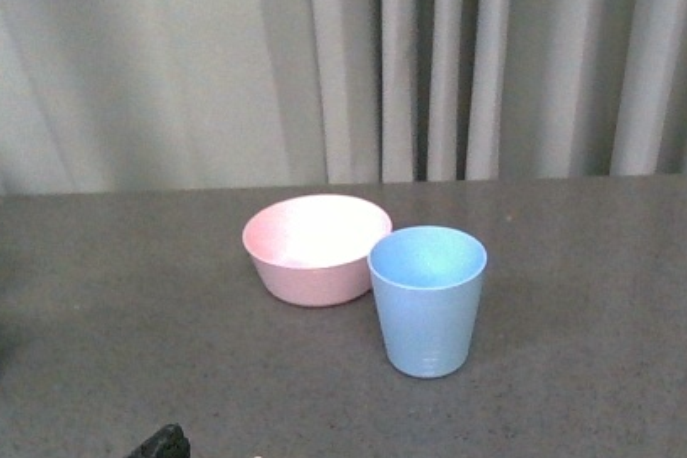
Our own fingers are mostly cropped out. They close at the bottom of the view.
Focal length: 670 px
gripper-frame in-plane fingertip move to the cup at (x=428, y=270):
right 0.5 cm / down 15.3 cm
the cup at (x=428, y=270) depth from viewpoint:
46.9 cm
